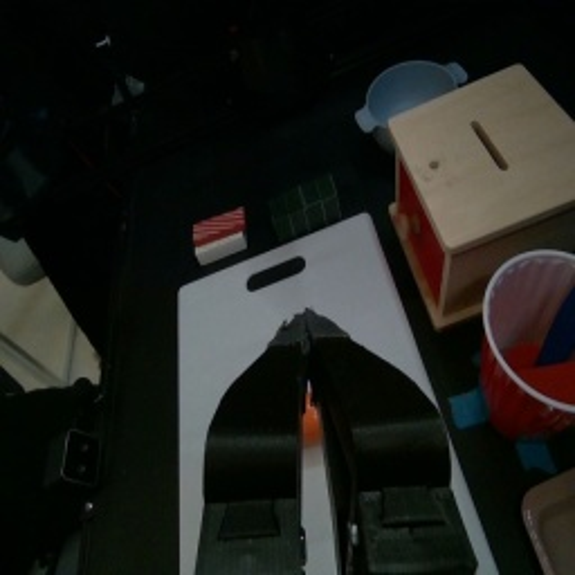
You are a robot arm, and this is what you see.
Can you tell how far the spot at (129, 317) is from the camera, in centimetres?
54.8
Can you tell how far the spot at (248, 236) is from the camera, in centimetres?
56.1
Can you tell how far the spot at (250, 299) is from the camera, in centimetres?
49.8
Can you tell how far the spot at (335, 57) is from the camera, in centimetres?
69.0
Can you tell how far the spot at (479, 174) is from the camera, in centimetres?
33.8
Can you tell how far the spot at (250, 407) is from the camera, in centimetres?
8.1
